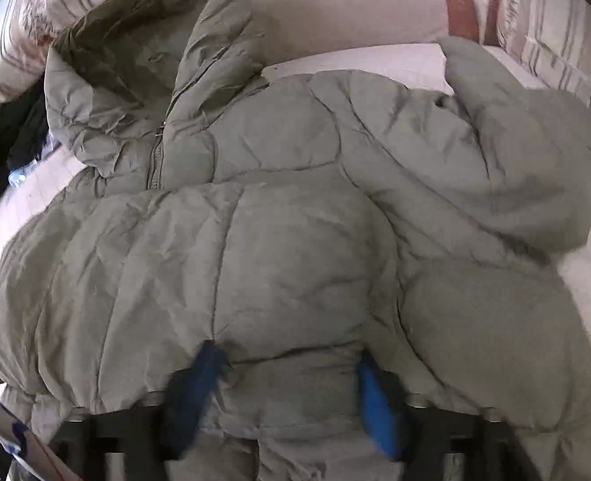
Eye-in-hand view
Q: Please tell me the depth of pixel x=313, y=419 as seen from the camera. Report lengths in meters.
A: roughly 0.091 m
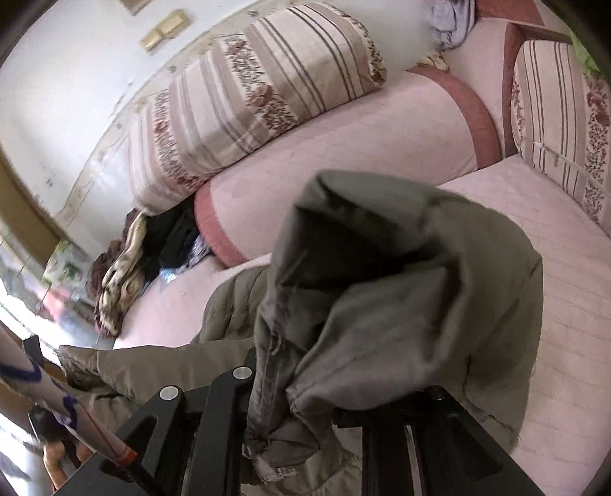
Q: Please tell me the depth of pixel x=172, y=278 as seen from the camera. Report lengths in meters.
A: roughly 0.679 m
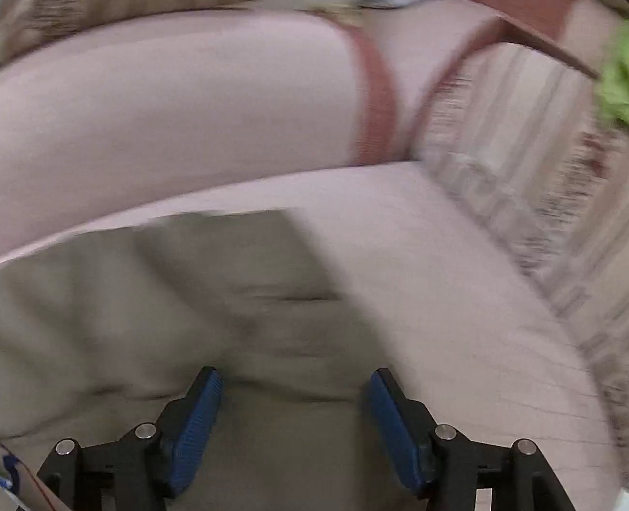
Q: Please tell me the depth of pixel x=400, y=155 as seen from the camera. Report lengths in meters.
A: roughly 0.465 m
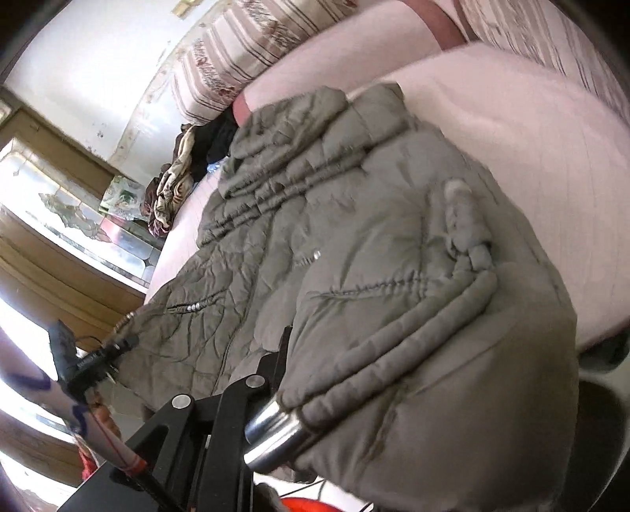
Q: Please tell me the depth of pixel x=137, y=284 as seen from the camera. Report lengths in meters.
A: roughly 1.082 m
